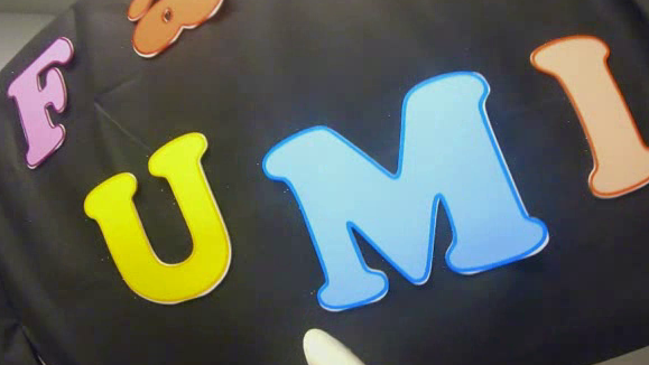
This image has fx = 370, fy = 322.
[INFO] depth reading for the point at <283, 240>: 570 mm
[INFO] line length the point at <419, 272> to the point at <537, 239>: 189 mm
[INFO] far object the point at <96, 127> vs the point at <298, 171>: the point at <96, 127>
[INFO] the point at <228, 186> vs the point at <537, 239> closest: the point at <537, 239>
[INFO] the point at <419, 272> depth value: 514 mm
